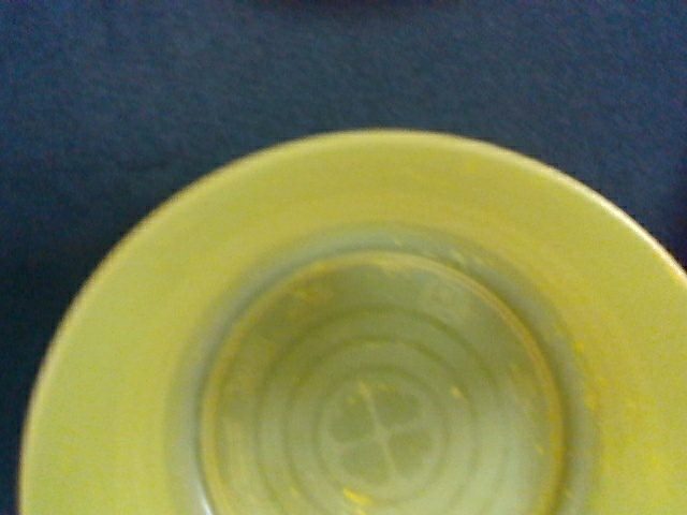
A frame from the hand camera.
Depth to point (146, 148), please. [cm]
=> 15.3 cm from the camera.
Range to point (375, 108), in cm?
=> Depth: 15.2 cm.
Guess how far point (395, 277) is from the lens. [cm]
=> Looks like 15.0 cm.
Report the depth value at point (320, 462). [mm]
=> Maybe 151 mm.
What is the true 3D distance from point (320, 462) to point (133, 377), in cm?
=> ~4.8 cm
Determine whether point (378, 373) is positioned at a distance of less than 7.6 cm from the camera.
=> no
